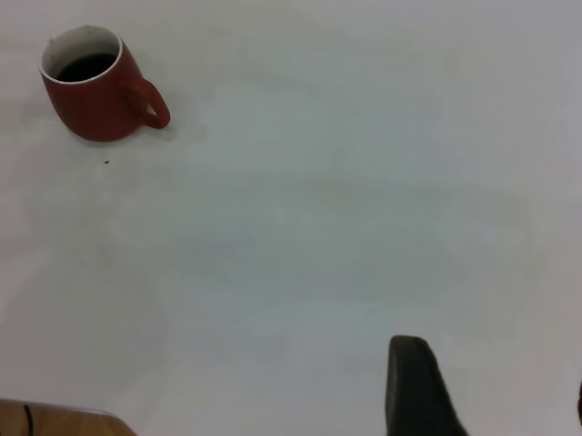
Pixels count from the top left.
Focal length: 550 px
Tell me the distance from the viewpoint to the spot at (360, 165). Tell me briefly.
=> Approximately 51.0 cm.
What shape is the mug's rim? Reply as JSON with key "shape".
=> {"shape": "round"}
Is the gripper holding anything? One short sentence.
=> No, the gripper doesn't appear to be holding or touching anything.
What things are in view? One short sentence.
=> A dark red mug on a pale grey surface, a dark gripper finger, and a brown area at the lower left corner.
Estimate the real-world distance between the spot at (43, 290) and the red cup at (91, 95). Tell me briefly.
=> Looks like 16.5 cm.
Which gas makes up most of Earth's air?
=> Nitrogen
